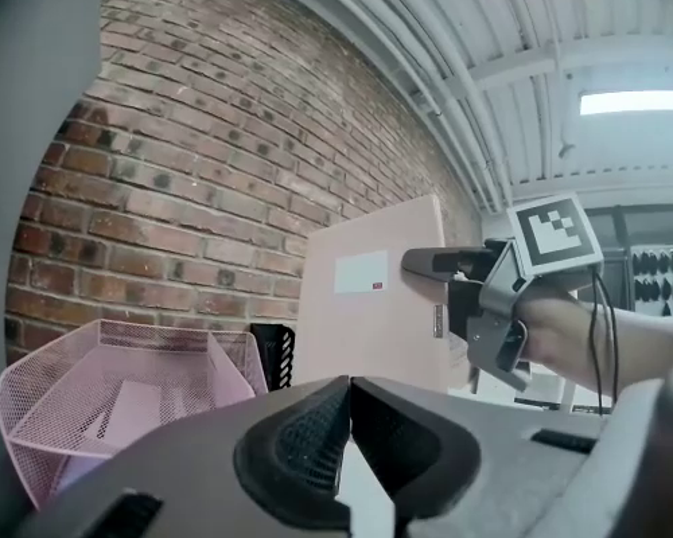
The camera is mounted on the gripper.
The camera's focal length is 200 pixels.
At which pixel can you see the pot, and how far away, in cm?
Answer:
This image doesn't seem to have a pot in it.
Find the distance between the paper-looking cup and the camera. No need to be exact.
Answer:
I'd need a view that shows the paper-looking cup, and this one doesn't.
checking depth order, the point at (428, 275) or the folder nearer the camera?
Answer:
The point at (428, 275).
